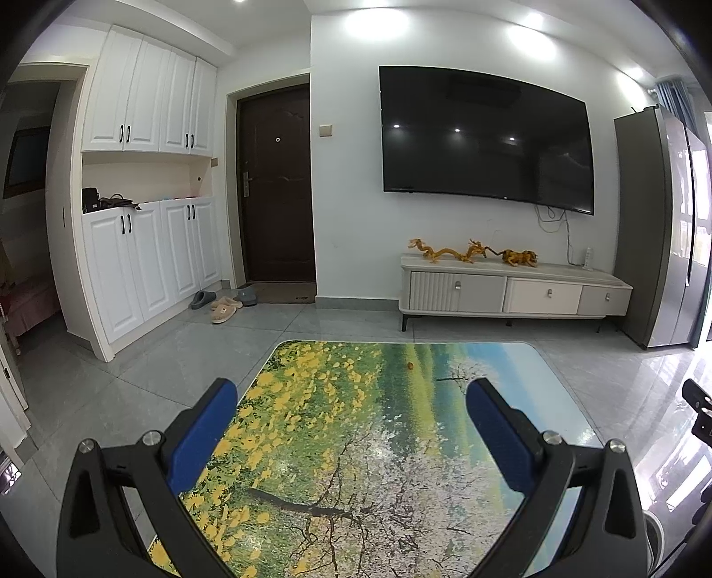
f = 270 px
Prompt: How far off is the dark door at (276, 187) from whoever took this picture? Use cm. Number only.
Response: 236.0

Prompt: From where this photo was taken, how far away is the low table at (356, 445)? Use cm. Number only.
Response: 32.7

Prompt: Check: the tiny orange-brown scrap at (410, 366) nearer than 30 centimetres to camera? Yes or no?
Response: no

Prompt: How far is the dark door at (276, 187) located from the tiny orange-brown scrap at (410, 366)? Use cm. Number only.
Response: 235.6

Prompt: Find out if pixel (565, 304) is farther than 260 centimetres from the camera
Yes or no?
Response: no

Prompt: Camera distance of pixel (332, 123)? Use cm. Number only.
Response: 154.9

